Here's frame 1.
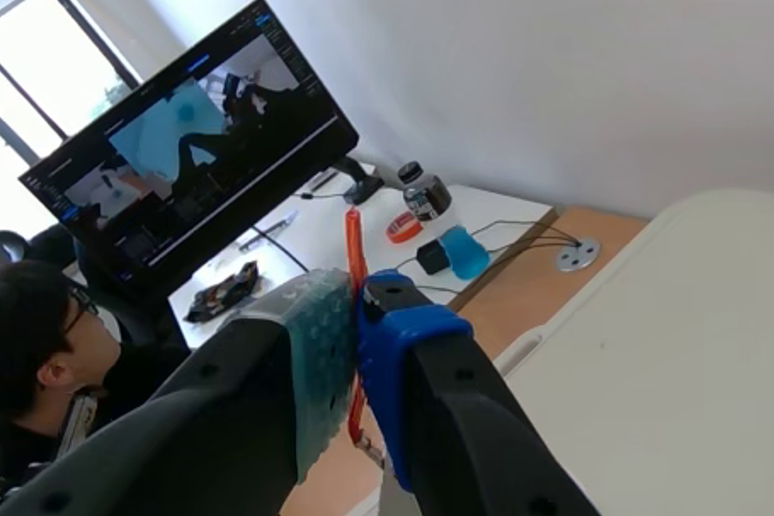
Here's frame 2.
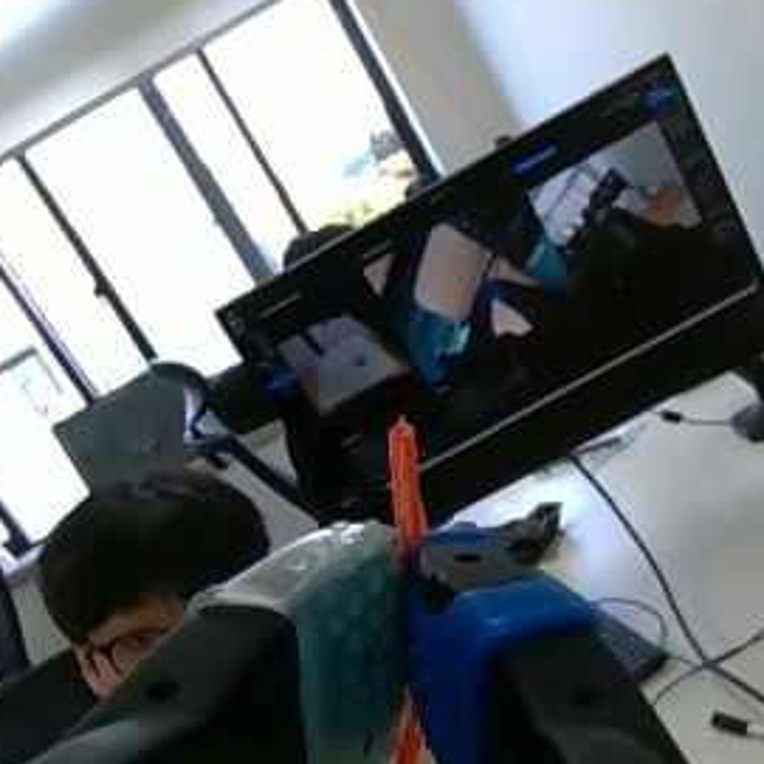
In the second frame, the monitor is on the right.
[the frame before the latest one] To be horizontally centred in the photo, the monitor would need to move right.
